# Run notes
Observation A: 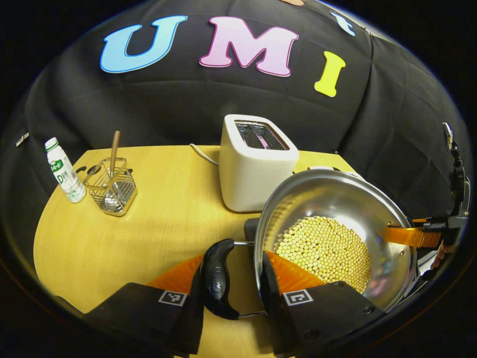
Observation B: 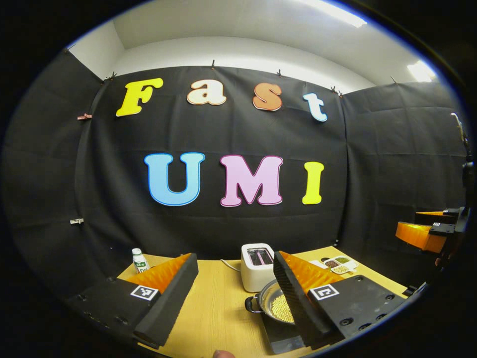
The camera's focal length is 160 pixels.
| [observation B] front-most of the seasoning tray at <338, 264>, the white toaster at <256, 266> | the white toaster |
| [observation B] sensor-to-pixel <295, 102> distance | 0.939 m |
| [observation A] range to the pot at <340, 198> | 0.223 m |
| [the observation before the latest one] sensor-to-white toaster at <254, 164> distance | 0.248 m |
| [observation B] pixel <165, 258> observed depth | 0.735 m |
